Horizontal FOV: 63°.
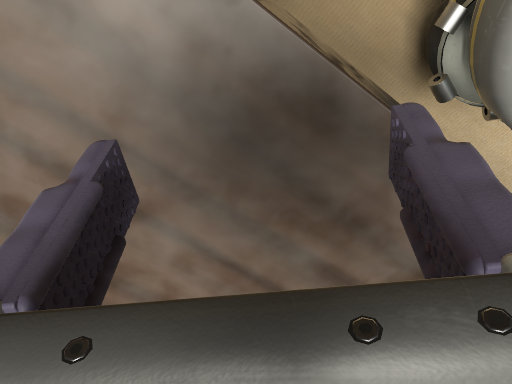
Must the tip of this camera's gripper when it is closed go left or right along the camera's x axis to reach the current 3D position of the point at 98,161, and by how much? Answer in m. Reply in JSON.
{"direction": "left", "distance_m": 0.051}

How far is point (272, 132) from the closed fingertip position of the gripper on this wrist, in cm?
11.0

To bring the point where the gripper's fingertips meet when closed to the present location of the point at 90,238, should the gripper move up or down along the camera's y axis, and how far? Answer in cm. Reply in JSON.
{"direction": "down", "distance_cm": 2.7}

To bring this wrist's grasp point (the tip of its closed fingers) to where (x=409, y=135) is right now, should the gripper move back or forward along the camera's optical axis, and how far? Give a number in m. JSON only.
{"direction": "back", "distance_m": 0.031}

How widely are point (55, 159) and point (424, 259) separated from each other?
240 millimetres

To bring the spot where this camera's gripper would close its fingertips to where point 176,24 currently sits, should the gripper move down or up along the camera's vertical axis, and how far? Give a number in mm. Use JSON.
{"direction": "up", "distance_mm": 76}

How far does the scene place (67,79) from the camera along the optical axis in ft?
0.793

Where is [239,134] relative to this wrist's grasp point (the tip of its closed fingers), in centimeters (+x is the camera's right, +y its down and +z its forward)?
(-1.0, -2.3, 10.8)

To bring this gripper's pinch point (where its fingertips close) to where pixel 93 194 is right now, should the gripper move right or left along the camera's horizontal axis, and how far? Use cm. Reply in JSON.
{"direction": "left", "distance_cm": 4.7}

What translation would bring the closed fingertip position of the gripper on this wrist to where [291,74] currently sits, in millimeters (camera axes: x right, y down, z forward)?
(20, -54, 86)

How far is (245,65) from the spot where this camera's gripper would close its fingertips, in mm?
102

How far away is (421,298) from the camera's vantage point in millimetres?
63

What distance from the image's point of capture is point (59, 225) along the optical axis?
11.0 cm

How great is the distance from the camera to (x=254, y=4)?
8.59 inches

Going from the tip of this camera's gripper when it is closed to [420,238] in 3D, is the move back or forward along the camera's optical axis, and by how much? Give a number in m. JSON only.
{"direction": "back", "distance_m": 0.034}

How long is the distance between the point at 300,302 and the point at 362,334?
1.1 centimetres

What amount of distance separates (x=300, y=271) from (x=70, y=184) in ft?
0.760

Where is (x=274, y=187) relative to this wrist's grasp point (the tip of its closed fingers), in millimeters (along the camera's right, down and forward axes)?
(13, 10, 131)

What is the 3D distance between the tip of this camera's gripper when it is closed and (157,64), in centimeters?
11.6

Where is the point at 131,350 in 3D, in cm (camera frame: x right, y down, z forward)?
(-1.9, 2.4, 6.3)
